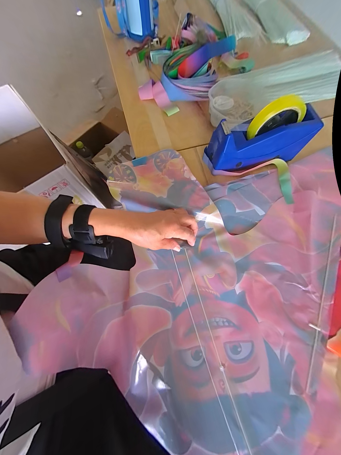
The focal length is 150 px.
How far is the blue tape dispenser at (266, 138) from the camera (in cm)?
32.4
